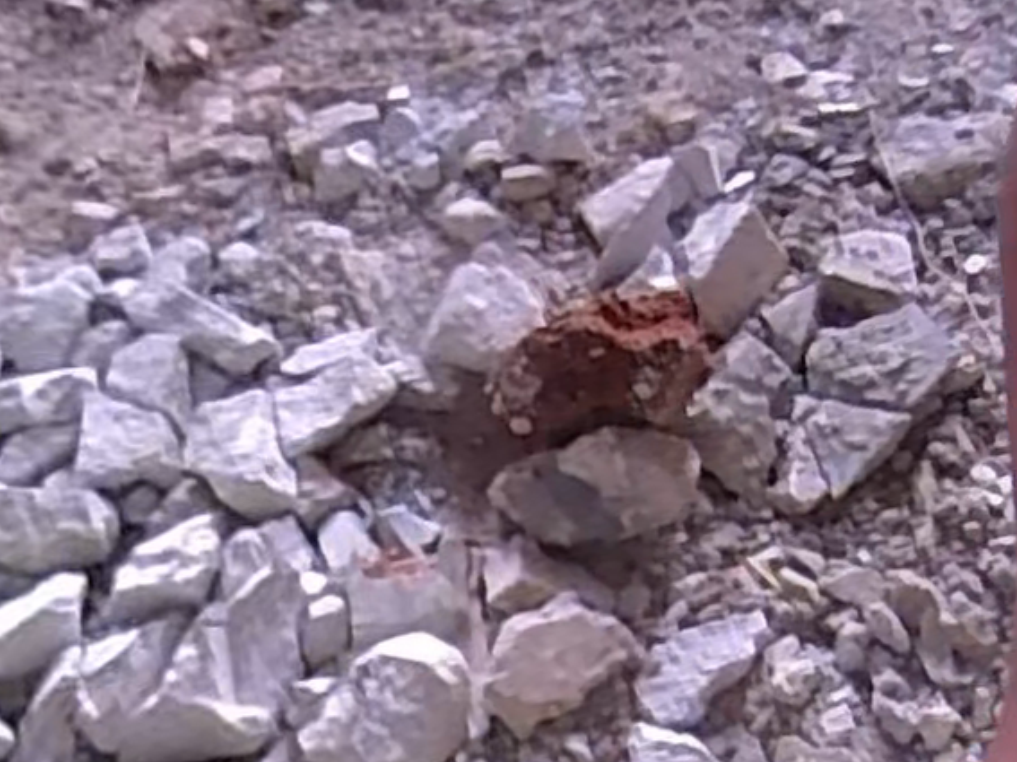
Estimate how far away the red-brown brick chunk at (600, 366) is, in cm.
66.2
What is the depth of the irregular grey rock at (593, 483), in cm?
65.3
